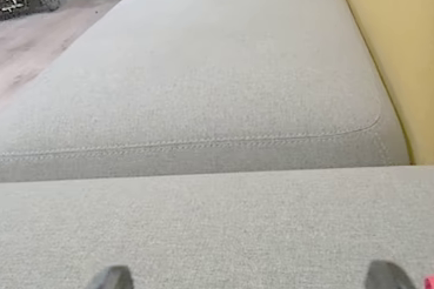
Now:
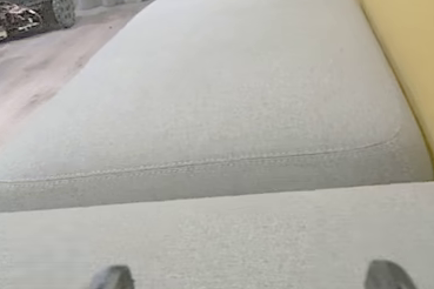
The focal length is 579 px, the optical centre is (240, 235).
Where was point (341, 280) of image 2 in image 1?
[317, 248]
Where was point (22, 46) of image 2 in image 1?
[6, 27]
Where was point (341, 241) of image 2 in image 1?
[318, 215]
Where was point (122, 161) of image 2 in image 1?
[107, 138]
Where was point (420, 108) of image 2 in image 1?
[399, 98]
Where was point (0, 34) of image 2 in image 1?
out of view
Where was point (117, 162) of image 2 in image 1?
[101, 139]
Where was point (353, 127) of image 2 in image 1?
[334, 113]
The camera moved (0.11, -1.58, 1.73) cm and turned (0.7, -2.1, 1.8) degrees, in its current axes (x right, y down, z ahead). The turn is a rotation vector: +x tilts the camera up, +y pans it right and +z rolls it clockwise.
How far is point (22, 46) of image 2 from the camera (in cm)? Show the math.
Match in image 1: (6, 27)
Lens distortion: small
Without the rotation = (6, 27) rotated by (-0.7, 2.1, -1.8) degrees = (25, 45)
Shift in x = 25 - 22 = 3 px, too small to triangulate
Depth by eye ~ 304.6 cm
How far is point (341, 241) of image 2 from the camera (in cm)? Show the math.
Match in image 1: (318, 215)
Lens distortion: small
Without the rotation = (318, 215) rotated by (-0.7, 2.1, -1.8) degrees = (339, 219)
Shift in y = 219 - 241 = -22 px
Pixels from centre = 219 - 235 = -16 px
Depth = (focal length * move down - pixels from centre * move ahead) / shift = (579 * (-1.58) - (-16) * 1.73) / (-22) = (-914.82 - (-27.68)) / (-22) = -887.14 / (-22) = 40.3 cm
